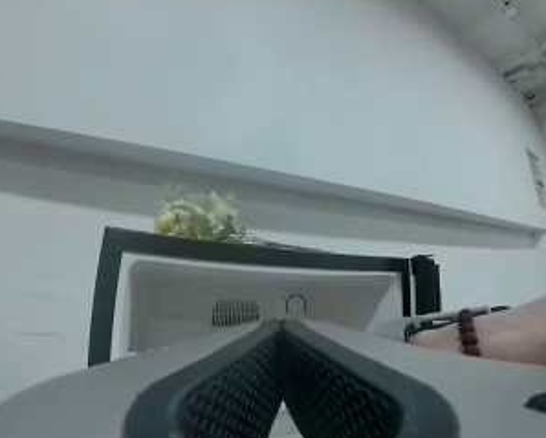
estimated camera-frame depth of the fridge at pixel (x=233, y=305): 19.3 in
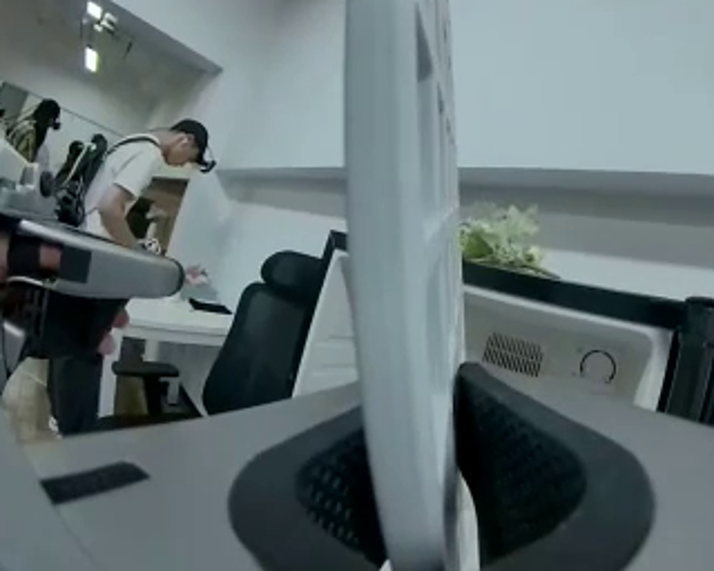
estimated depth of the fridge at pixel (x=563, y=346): 15.4 in
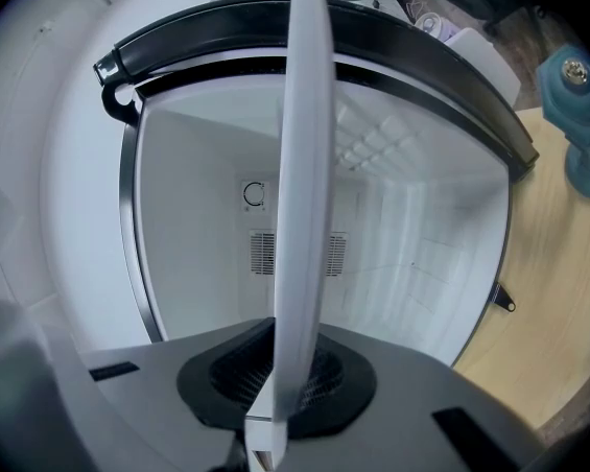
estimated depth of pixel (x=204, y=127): 4.7 in
